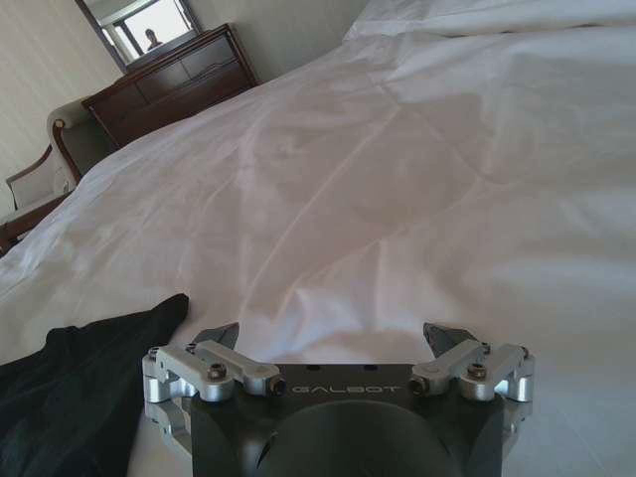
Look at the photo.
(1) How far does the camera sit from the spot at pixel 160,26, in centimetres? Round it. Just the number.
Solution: 291
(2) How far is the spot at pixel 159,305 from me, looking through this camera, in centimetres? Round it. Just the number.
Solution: 36
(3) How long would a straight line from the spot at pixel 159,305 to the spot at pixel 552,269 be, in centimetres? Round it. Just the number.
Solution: 32
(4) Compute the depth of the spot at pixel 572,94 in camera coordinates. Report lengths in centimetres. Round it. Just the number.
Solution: 36
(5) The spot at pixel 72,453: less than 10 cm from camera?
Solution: no
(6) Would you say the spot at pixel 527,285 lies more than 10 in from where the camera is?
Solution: no
